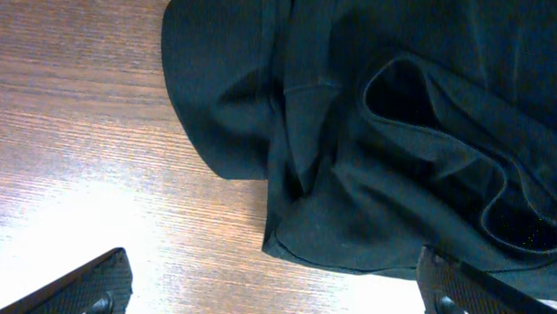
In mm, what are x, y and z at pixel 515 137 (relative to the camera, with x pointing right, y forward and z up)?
(121, 150, 10)

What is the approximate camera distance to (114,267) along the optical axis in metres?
0.09

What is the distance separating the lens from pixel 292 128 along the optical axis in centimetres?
16.2

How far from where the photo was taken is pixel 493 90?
153 mm

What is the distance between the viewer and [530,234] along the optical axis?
0.516 ft

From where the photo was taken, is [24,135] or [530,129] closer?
[530,129]

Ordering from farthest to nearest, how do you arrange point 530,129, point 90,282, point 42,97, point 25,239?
1. point 25,239
2. point 42,97
3. point 530,129
4. point 90,282

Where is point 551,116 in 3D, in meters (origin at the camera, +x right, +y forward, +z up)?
(0.145, 0.157, 0.022)

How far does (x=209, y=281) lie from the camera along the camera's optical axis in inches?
8.53

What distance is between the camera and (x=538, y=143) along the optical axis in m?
0.15

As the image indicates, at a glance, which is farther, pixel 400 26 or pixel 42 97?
pixel 42 97

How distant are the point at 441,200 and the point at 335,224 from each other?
0.195 ft

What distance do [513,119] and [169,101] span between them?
0.639ft

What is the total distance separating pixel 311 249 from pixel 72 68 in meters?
0.19

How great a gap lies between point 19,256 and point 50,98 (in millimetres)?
124

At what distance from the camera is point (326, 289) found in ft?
0.70

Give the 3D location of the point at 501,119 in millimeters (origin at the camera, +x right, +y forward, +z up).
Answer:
(113, 149, 19)

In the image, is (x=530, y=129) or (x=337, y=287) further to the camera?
(x=337, y=287)

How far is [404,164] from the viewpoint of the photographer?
164 millimetres

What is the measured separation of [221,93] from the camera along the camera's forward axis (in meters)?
0.17

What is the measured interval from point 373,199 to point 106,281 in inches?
5.00

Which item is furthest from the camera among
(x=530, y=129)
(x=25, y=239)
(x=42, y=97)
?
(x=25, y=239)

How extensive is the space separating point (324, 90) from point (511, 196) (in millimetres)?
114
